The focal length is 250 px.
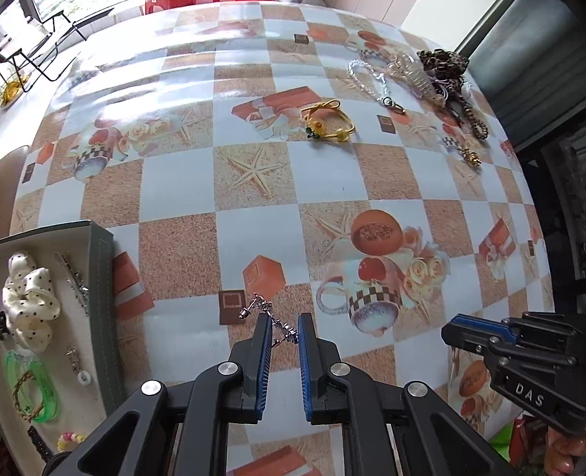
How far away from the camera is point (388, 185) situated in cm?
22.3

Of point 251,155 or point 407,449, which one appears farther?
point 251,155

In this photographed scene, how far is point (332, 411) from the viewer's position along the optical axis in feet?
0.20

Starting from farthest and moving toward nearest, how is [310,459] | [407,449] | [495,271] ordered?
[495,271] > [310,459] > [407,449]

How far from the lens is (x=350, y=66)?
264 mm

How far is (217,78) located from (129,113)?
10.1cm

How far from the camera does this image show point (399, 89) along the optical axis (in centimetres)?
27.3

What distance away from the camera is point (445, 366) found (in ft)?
0.61

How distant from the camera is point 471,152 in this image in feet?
0.89

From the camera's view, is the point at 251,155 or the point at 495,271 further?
the point at 495,271

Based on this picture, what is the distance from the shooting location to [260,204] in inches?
7.66

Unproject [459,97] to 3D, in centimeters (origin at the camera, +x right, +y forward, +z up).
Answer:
(25.4, 27.4, 21.9)

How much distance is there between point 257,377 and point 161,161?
194 mm

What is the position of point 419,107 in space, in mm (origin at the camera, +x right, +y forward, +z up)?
(169, 271, 177)

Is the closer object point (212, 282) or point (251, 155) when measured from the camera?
point (212, 282)

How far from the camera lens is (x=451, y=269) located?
0.21m

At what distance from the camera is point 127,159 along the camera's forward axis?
0.607 feet

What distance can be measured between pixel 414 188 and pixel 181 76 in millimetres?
280

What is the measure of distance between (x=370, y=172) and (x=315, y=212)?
72 millimetres

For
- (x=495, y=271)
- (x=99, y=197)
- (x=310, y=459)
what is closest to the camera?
(x=310, y=459)

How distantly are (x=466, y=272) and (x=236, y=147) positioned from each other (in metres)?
0.26

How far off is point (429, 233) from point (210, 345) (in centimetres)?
21.7

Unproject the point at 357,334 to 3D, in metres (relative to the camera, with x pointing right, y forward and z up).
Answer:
(0.051, 0.181, -0.075)
